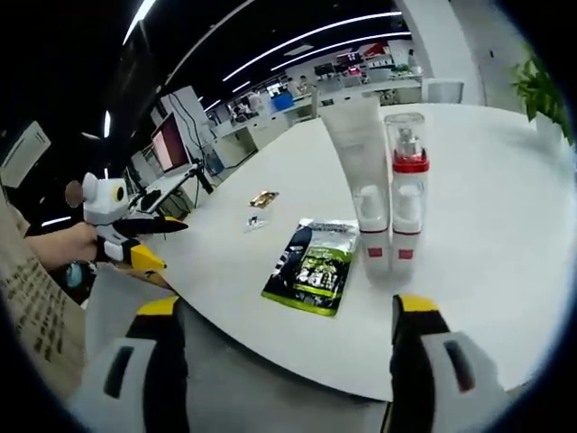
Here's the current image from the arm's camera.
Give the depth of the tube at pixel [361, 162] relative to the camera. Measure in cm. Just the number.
17.4
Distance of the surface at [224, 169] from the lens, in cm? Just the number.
393.8
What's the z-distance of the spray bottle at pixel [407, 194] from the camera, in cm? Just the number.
12.6
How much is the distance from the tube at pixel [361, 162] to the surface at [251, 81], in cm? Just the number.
592.0
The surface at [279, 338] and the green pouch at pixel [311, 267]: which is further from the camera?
green pouch at pixel [311, 267]
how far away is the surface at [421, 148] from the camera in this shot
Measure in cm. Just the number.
13.2
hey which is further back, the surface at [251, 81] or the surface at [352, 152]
surface at [251, 81]
